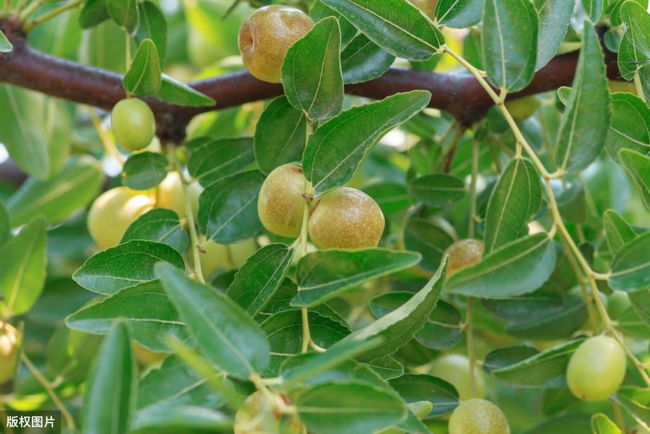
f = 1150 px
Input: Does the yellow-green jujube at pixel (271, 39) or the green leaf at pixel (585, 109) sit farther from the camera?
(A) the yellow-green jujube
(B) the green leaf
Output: (A)
